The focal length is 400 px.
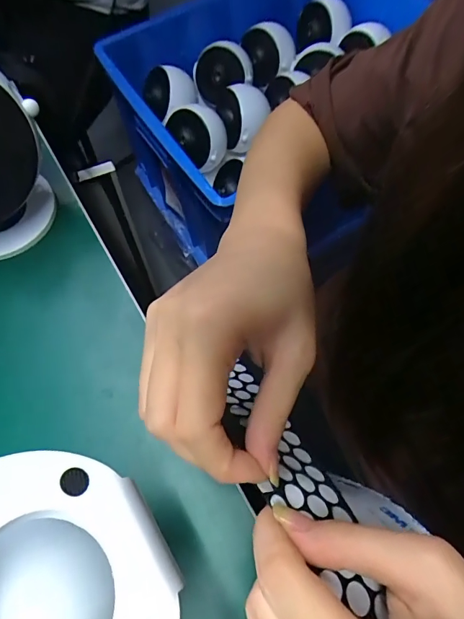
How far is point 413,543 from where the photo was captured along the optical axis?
13.0cm

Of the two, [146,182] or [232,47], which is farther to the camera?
[146,182]

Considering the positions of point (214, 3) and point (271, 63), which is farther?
point (271, 63)

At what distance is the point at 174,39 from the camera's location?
2.449 feet

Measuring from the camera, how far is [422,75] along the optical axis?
0.22 metres

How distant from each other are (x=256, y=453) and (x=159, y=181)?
0.83m

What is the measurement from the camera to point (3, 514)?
122 mm

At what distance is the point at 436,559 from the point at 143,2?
991mm

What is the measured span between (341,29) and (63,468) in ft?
3.04

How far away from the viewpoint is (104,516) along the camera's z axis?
141mm

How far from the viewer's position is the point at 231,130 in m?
0.71

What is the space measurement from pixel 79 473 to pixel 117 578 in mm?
36

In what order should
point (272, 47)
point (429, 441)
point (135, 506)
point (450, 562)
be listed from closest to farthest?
point (450, 562) < point (135, 506) < point (429, 441) < point (272, 47)

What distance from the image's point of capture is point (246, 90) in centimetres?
72.1

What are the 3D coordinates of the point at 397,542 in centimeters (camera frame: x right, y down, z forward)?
(5.4, 7.5, 13.1)

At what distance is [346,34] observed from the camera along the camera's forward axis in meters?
0.79

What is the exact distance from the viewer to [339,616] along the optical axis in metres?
0.11

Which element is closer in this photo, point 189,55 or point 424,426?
point 424,426

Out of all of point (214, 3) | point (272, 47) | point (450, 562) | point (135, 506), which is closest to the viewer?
point (450, 562)

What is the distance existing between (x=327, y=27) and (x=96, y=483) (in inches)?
36.32

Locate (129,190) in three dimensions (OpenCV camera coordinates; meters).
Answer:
(-0.272, -0.316, 1.071)

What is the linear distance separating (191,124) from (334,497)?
648mm

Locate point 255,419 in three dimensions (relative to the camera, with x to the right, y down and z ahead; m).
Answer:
(0.009, 0.043, 0.160)
